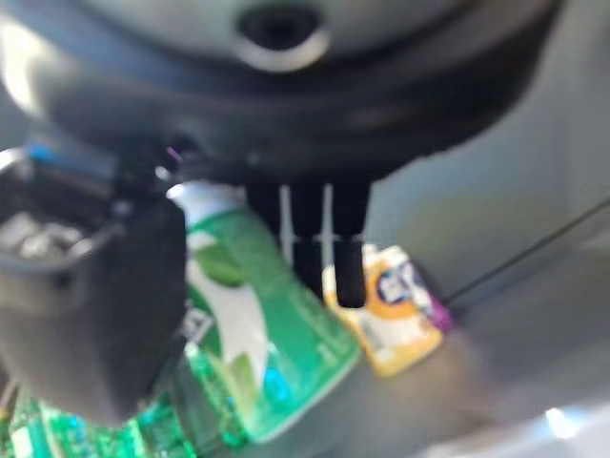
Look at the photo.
Along the camera's viewing axis, pixel [245, 277] is 81 mm out.
Measured from the camera, pixel [151, 377] sits behind pixel [264, 19] by 25 mm.
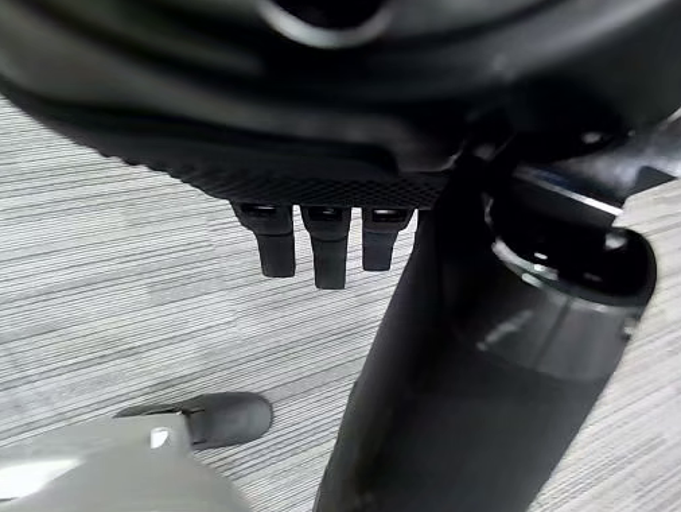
Along the camera's viewing axis, pixel [129, 456] is 257 mm out.
Measured from the camera, pixel [364, 301] sits behind pixel [652, 181] by 556 mm.
